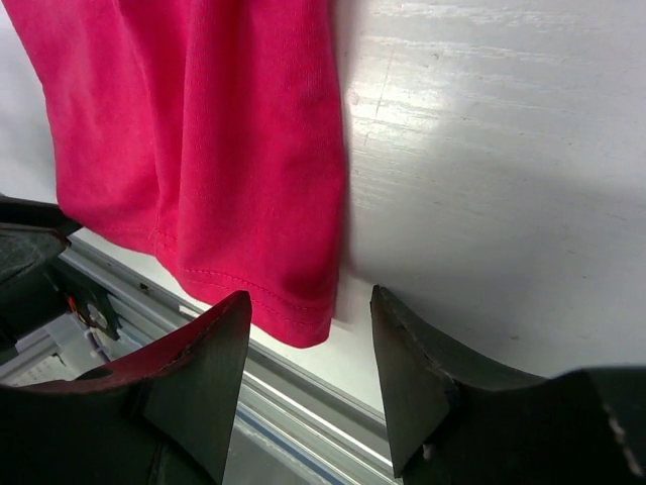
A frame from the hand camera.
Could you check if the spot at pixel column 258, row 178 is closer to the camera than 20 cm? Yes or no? yes
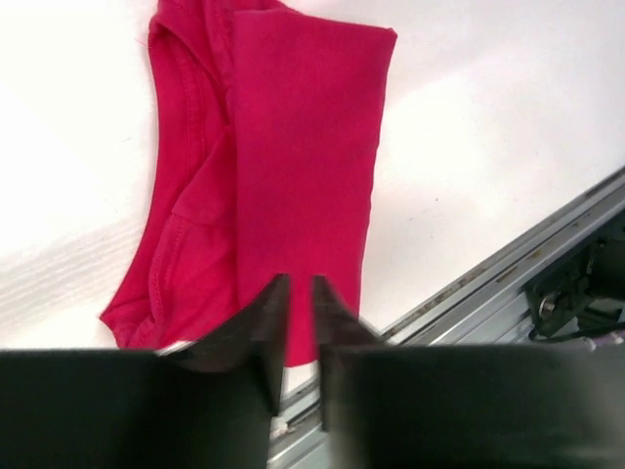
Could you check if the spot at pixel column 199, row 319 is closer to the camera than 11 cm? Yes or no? no
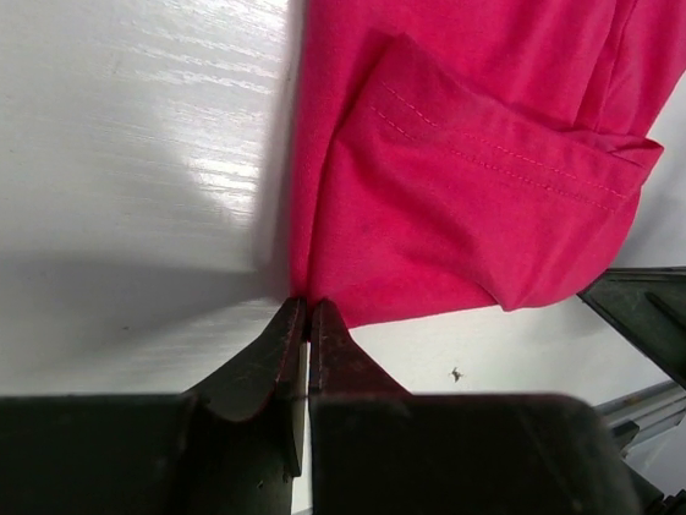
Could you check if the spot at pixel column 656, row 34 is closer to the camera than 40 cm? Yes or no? yes
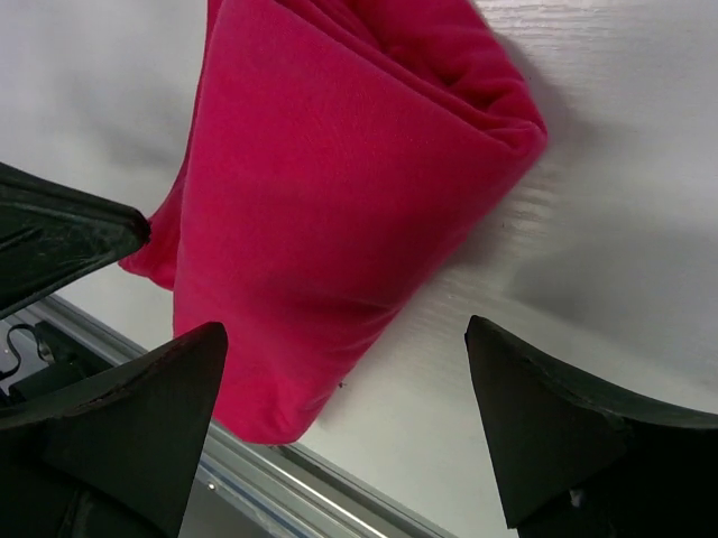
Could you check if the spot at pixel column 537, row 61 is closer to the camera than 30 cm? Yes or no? yes
